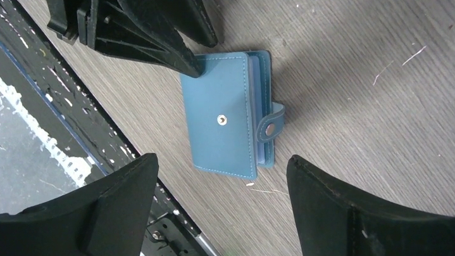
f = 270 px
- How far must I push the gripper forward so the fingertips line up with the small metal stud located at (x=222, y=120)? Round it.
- 0.07 m.
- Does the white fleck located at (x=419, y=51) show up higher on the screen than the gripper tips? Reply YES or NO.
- YES.
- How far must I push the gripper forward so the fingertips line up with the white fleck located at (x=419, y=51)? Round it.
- 0.07 m.
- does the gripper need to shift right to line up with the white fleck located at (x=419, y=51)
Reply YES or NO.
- YES.
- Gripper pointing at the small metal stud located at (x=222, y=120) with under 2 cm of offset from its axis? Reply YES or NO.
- NO.
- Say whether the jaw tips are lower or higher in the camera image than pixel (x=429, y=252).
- Higher.
